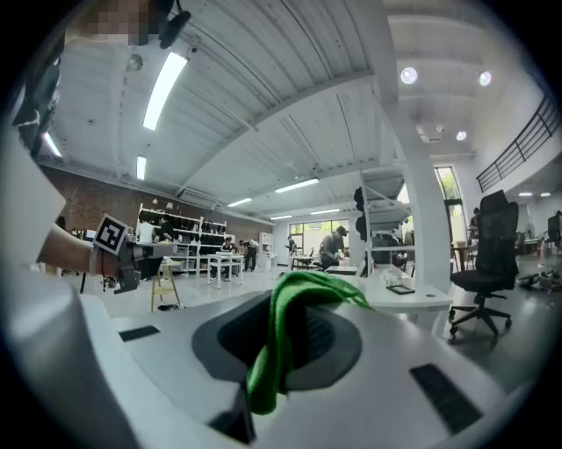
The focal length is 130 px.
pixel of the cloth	(279,338)
